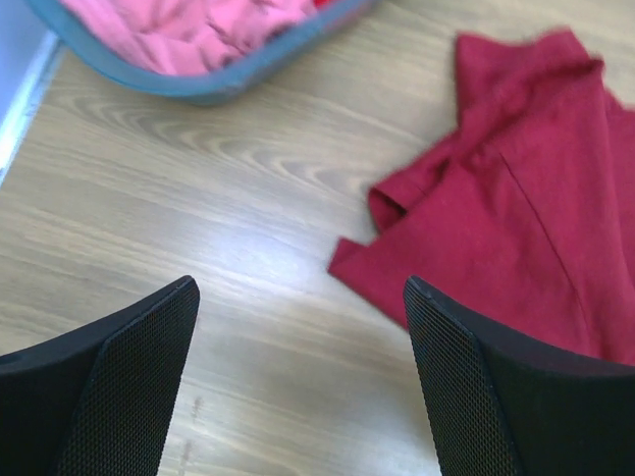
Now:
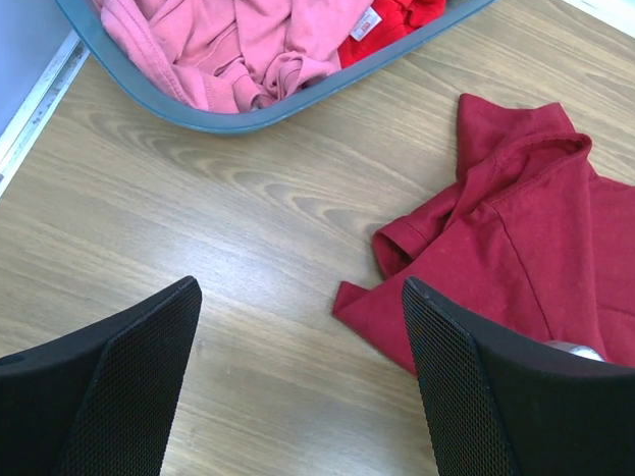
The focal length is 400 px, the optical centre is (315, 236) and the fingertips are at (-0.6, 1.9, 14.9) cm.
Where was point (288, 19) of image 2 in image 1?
out of view
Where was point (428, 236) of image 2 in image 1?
[425, 187]
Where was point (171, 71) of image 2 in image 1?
[132, 39]
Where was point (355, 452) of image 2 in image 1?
[363, 418]
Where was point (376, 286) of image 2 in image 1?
[372, 242]
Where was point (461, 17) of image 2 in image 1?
out of view
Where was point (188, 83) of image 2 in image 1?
[152, 50]
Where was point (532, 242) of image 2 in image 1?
[543, 183]
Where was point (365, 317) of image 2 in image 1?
[362, 275]
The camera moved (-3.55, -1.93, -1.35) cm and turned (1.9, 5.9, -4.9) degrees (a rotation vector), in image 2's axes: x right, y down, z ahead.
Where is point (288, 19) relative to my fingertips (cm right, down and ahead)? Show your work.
Same point in image 1: out of view, so can't triangulate
Depth ≈ 28.2 cm
Right of the camera = (x − centre x) × depth ÷ focal length = (288 − 315) × 28.2 ÷ 400 = -1.9 cm
Down from the camera = (y − centre y) × depth ÷ focal length = (19 − 236) × 28.2 ÷ 400 = -15.3 cm
Offset = (right, down, depth) − fingertips = (-1.9, -15.3, 28.2) − (-0.6, 1.9, 14.9) = (-1.3, -17.2, 13.3) cm
Between the fingers? no
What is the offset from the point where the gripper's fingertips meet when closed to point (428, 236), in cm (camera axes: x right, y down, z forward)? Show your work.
Same point in image 1: (425, 187)
Lens distortion: small
With the camera's turn undone = (425, 187) rotated by (-1.9, -5.9, 4.9) degrees = (385, 209)
Disparity in x = 385 − 428 = -43 px
Pixels from centre = 385 − 315 = 70 px
Depth = (focal length × move right − pixels from centre × move ahead) ÷ disparity = (400 × (-3.55) − 70 × (-1.35)) ÷ (-43) = (-1420 − (-94.5)) ÷ (-43) = -1325.5 ÷ (-43) = 30.8 cm
Right of the camera = (x − centre x) × depth ÷ focal length = (428 − 315) × 30.8 ÷ 400 = 8.7 cm
Down from the camera = (y − centre y) × depth ÷ focal length = (236 − 236) × 30.8 ÷ 400 = 0.0 cm
Offset = (right, down, depth) − fingertips = (8.7, 0.0, 30.8) − (-0.6, 1.9, 14.9) = (9.3, -1.9, 15.9) cm
Between the fingers? no
